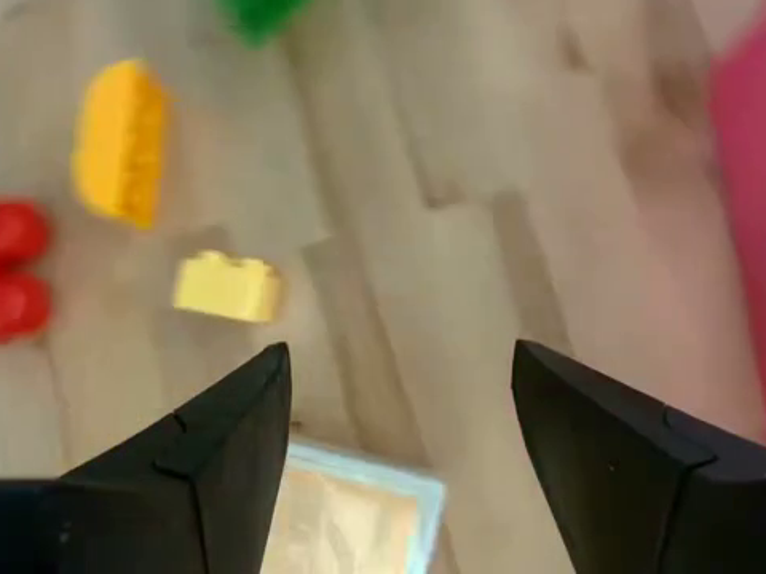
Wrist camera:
| EE vertical move in image to aim at the curved yellow brick at pixel (122, 121) | Up |
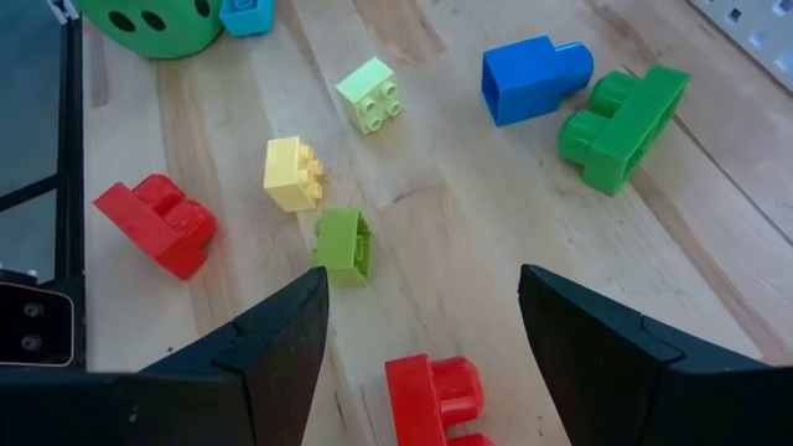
| EE vertical move in image to aim at the green brick at pixel (610, 134) | Up |
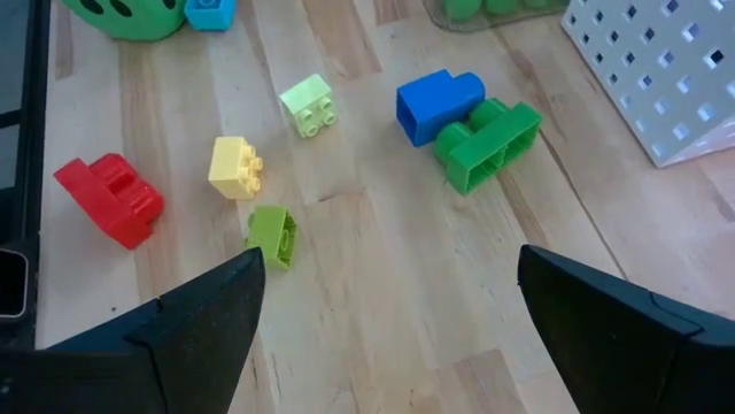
| EE vertical move in image to aim at the blue brick at pixel (438, 98) | Up |
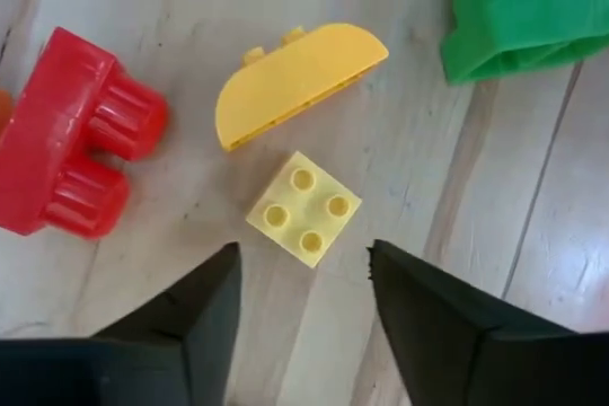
| EE vertical move in image to aim at the curved yellow brick at pixel (292, 77) | Up |
